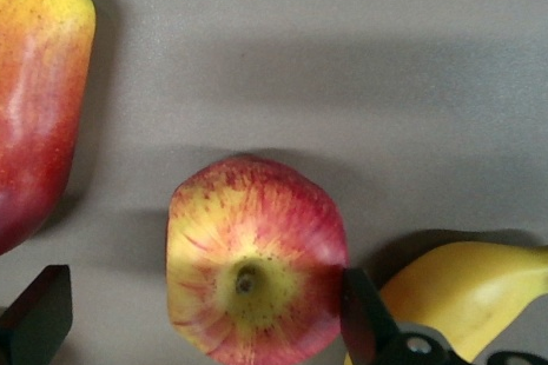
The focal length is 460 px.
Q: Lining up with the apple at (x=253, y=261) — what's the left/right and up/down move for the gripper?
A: right 17 millimetres / up 19 millimetres
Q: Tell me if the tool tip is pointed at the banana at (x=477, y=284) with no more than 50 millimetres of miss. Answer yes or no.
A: no
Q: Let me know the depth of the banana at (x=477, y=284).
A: about 176 millimetres
